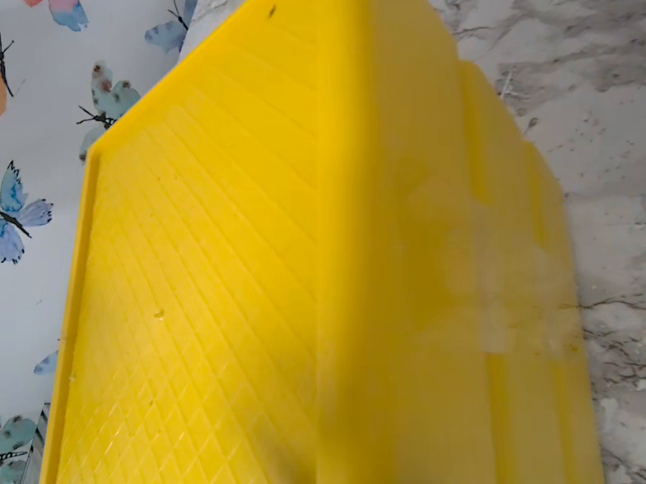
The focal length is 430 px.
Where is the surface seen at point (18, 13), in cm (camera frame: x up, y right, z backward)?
(29.1, -41.6, -56.7)

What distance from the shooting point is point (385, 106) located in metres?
0.113

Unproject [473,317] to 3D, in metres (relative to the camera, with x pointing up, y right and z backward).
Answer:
(-0.021, 0.043, -0.132)

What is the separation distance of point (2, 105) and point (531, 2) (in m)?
0.636

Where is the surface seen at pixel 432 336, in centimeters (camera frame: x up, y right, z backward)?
(-2.2, 2.6, -10.8)

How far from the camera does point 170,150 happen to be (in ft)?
0.597

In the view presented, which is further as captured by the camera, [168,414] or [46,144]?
[46,144]

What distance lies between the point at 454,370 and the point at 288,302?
0.046 meters

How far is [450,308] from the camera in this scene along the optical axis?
4.71 inches

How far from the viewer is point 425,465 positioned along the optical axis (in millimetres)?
93

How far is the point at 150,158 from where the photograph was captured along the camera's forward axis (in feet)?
0.630

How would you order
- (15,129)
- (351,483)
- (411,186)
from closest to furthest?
(351,483), (411,186), (15,129)

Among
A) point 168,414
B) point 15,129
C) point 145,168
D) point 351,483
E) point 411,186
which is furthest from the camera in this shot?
point 15,129

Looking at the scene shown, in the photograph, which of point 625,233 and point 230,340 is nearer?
point 230,340

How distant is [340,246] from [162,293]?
0.094 m

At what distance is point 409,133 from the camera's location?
0.121 m

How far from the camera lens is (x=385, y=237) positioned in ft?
0.327

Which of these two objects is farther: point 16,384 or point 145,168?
point 16,384

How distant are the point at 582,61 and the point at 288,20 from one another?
0.842 ft

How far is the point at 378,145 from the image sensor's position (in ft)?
0.348

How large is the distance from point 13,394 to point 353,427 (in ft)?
2.554

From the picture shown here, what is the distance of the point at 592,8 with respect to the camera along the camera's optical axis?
1.086ft

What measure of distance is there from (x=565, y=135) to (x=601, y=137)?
2.0 cm
